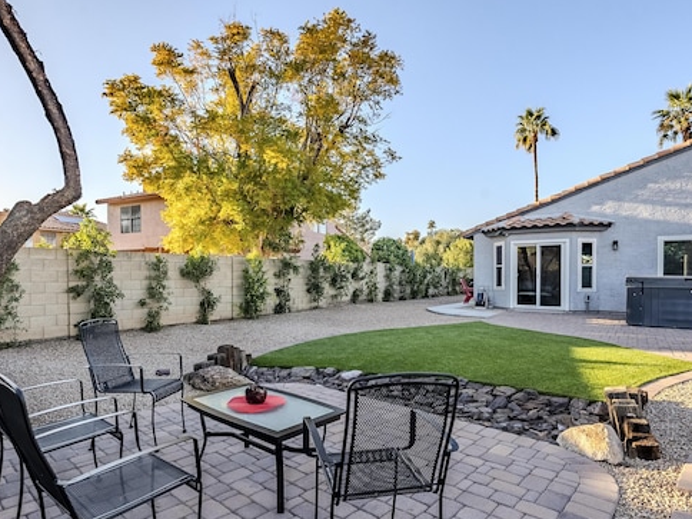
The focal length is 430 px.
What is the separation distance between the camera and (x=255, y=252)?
15175 millimetres

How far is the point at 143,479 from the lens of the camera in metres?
2.36

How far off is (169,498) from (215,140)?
1589 cm

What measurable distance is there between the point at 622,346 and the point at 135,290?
11248 millimetres

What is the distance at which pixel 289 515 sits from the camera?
111 inches

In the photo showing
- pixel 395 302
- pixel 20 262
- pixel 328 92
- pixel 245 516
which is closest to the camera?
pixel 245 516

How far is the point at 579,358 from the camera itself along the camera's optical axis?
24.6 ft

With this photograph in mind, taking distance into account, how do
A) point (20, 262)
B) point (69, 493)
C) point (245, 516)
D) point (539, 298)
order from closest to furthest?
point (69, 493) < point (245, 516) < point (20, 262) < point (539, 298)

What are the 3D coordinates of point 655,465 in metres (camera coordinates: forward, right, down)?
(3.58, 2.63, 1.75)

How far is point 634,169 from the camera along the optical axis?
13.9 m

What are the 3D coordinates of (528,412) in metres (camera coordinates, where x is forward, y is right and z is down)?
(5.00, 2.15, 1.81)

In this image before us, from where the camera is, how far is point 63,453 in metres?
3.79

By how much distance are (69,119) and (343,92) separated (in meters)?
14.2

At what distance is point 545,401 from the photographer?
5289 mm

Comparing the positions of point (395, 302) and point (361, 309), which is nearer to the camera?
point (361, 309)

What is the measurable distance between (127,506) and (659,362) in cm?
810

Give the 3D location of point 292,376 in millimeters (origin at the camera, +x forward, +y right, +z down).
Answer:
(6851, -865, 1896)

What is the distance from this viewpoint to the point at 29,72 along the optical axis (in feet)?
15.2

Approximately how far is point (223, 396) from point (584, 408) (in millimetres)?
4095

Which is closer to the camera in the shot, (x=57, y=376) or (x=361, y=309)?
(x=57, y=376)

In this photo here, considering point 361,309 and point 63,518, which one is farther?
point 361,309

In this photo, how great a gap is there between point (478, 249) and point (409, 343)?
29.8ft

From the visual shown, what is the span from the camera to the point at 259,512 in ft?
9.32
